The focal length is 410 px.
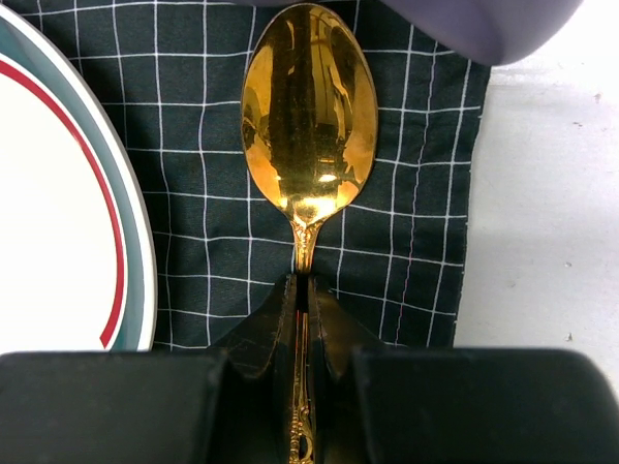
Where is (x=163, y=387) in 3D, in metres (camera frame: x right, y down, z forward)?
(-0.013, 0.014, 0.036)

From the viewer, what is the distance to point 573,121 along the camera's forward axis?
117 mm

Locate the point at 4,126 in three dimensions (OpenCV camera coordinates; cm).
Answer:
(-12.5, -4.3, 16.3)

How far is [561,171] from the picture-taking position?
0.396 ft

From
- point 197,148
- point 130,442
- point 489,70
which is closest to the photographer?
point 130,442

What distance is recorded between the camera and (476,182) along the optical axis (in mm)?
128

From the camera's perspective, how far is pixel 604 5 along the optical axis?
0.357 feet

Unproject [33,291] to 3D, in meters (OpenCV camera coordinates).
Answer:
(-0.126, 0.027, 0.183)

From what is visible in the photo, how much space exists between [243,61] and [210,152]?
3.2 centimetres

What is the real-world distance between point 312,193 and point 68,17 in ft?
0.362

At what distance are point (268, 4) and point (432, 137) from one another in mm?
65

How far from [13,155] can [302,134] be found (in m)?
0.130

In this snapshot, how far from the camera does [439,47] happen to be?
11.7cm

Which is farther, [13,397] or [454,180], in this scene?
[454,180]

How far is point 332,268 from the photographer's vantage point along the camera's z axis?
144 millimetres

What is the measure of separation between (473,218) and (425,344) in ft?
0.150

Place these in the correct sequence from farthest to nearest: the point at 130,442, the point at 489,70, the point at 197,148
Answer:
the point at 197,148 → the point at 489,70 → the point at 130,442

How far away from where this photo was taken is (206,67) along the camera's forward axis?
134 millimetres

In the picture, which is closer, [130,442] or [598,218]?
[130,442]

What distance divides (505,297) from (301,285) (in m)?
0.068

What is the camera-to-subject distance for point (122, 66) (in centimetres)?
14.2

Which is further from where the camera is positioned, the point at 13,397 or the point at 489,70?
the point at 489,70

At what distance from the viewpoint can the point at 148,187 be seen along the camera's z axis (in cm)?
15.2
